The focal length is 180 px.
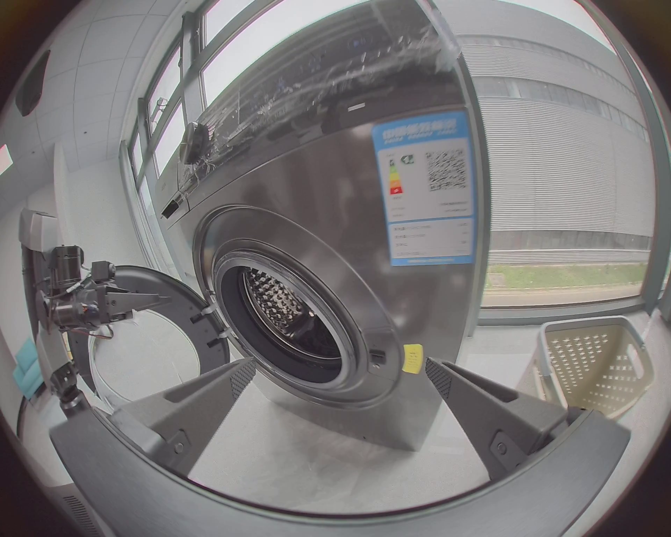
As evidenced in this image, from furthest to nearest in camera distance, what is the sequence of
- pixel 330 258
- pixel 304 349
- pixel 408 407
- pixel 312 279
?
1. pixel 304 349
2. pixel 408 407
3. pixel 312 279
4. pixel 330 258

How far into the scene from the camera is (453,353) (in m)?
0.16

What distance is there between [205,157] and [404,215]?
9.49 inches

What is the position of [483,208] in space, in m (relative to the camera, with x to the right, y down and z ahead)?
(0.104, -0.042, 0.102)

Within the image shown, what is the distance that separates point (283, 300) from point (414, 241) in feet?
1.57

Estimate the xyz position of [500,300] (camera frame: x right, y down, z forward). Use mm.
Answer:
(787, 153, 671)

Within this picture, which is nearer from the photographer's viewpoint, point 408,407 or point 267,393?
point 408,407

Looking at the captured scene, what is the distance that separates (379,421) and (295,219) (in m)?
0.41

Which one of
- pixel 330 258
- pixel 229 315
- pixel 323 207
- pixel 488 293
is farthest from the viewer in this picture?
pixel 488 293

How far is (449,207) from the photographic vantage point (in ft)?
0.36

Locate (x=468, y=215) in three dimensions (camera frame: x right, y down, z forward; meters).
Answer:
(0.094, -0.037, 0.107)

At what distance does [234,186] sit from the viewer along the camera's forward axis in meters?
0.18

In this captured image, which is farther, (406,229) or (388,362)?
(388,362)

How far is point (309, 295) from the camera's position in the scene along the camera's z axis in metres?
0.22

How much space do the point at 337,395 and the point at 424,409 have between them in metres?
0.17

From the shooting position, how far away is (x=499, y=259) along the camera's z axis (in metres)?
0.61

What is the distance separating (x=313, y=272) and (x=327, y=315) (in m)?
0.06

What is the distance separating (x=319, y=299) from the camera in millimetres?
218

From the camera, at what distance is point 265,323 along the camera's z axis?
464 millimetres

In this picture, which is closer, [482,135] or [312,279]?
[482,135]

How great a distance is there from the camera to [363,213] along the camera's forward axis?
0.460 ft

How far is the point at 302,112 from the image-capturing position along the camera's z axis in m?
0.11

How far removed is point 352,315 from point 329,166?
0.512 feet
